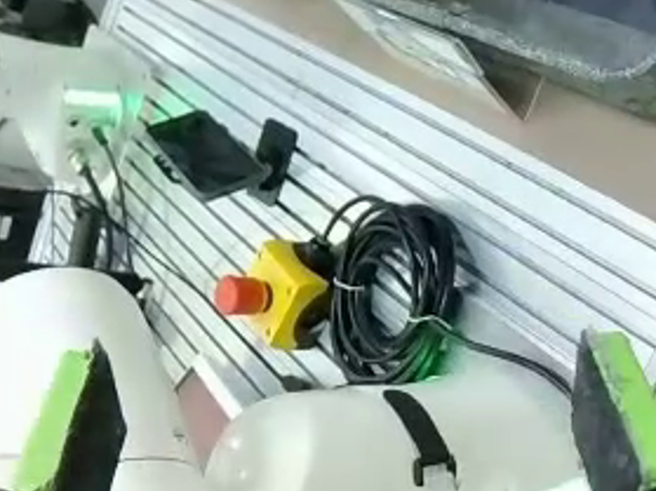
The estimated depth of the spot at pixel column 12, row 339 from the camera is 39.6 cm.
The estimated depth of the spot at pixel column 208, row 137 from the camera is 84.9 cm.
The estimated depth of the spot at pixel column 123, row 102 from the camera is 111.7 cm.
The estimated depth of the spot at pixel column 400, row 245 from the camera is 72.4 cm.
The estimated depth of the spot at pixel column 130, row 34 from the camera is 116.2 cm.
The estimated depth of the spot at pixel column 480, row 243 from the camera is 67.8 cm.
